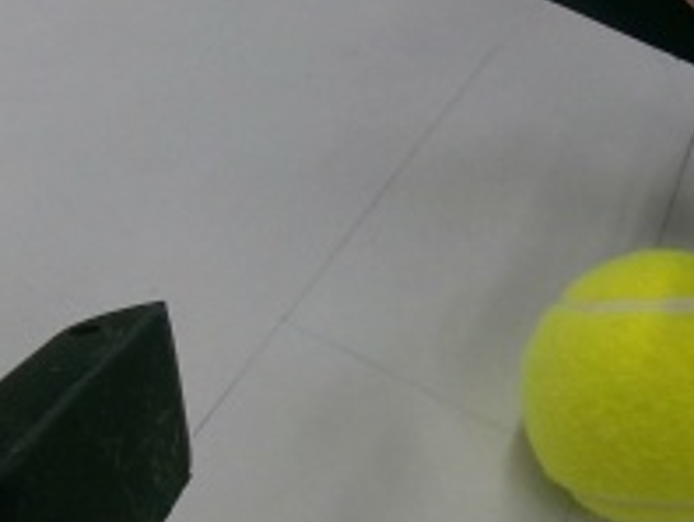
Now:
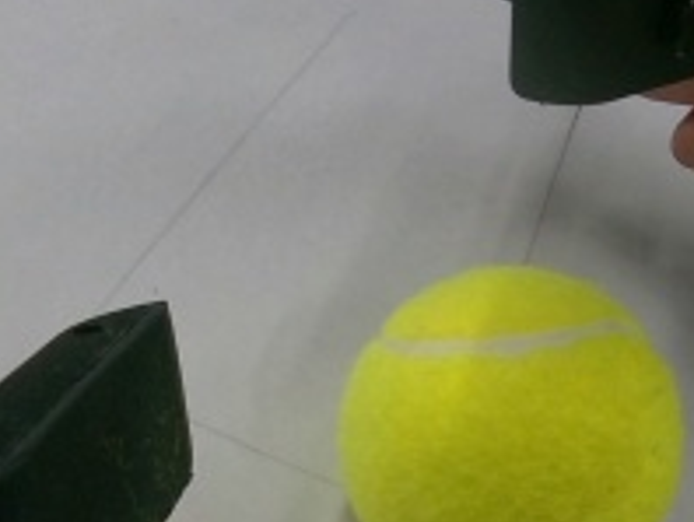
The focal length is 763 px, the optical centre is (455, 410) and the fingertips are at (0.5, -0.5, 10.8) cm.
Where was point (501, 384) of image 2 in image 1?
[672, 332]
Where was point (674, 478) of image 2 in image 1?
out of view
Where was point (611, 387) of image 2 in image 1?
out of view
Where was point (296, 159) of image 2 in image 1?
[459, 170]
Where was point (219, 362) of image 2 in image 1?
[406, 328]
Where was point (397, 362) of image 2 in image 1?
[582, 318]
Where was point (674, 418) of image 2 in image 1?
out of view
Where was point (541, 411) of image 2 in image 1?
out of view
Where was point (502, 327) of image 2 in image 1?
[671, 291]
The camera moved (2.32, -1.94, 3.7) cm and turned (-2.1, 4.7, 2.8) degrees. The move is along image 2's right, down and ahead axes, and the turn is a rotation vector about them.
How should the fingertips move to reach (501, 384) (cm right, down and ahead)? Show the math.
Same point in image 1: (672, 332)
Lens distortion: small
With the camera's turn undone = (672, 332) rotated by (2.1, -4.7, -2.8) degrees = (602, 297)
Parallax in x = 602 − 501 = 101 px
Pixels from centre = 602 − 455 = 147 px
Depth = (focal length × move right − pixels from centre × move ahead) ÷ parallax = (763 × 2.32 − 147 × 3.7) ÷ 101 = (1770.16 − 543.9) ÷ 101 = 1226.26 ÷ 101 = 12.1 cm
Right of the camera = (x − centre x) × depth ÷ focal length = (501 − 455) × 12.1 ÷ 763 = 0.7 cm
Down from the camera = (y − centre y) × depth ÷ focal length = (384 − 410) × 12.1 ÷ 763 = -0.4 cm
Offset = (right, down, depth) − fingertips = (0.7, -0.4, 12.1) − (0.5, -0.5, 10.8) = (0.2, 0.1, 1.3) cm
Is that point where the fingertips would close? maybe
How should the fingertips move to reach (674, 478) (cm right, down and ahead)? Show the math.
Same point in image 1: out of view, so can't triangulate
Estimated depth ≈ 13.8 cm
Right of the camera = (x − centre x) × depth ÷ focal length = (674 − 455) × 13.8 ÷ 763 = 4.0 cm
Down from the camera = (y − centre y) × depth ÷ focal length = (478 − 410) × 13.8 ÷ 763 = 1.2 cm
Offset = (right, down, depth) − fingertips = (4.0, 1.2, 13.8) − (0.5, -0.5, 10.8) = (3.5, 1.7, 3.0) cm
Is that point where the fingertips would close? no
